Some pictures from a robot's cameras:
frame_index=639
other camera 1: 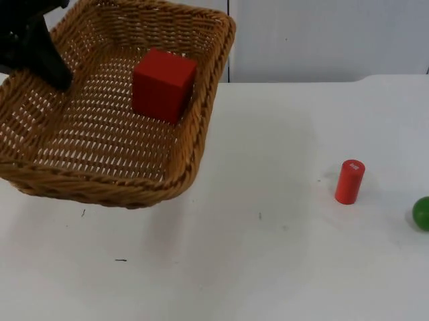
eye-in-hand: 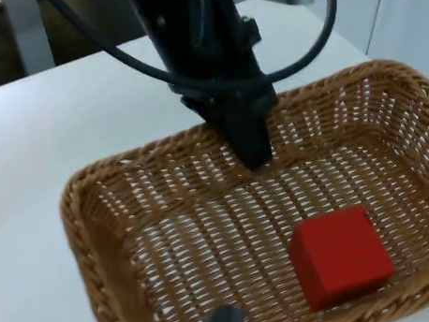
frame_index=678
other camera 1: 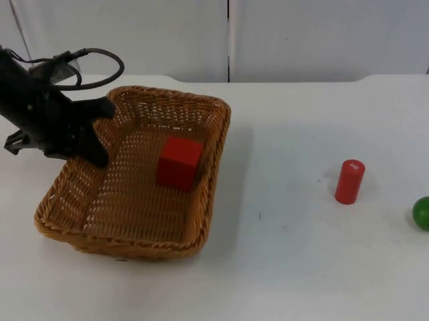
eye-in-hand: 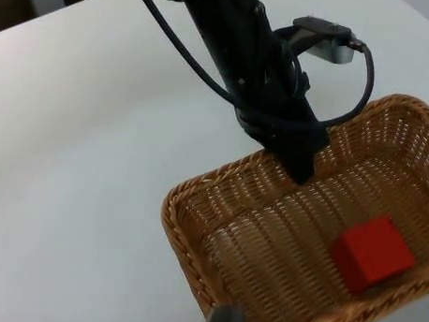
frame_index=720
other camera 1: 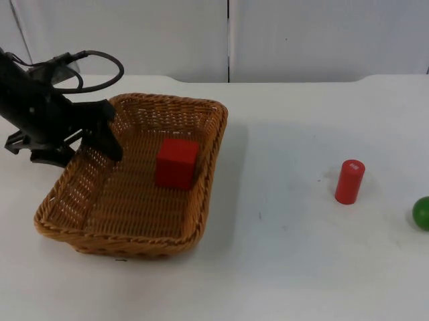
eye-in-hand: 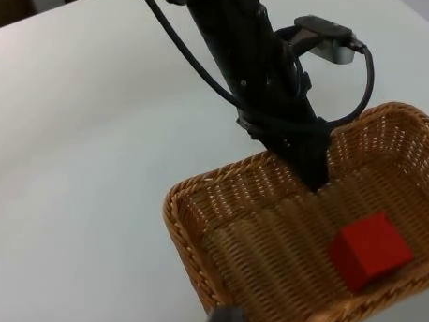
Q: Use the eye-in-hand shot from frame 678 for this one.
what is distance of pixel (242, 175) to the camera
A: about 55.3 cm
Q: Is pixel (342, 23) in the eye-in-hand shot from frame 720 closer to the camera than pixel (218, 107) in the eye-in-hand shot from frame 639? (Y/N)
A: N
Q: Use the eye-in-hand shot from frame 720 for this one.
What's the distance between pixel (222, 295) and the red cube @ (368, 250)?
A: about 13.5 cm
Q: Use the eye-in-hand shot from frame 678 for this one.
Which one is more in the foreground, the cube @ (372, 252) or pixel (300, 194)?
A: the cube @ (372, 252)
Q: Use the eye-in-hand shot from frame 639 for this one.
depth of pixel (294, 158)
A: about 60.6 cm
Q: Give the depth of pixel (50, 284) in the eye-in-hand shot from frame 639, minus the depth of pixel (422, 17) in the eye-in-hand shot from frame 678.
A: -18.9 cm
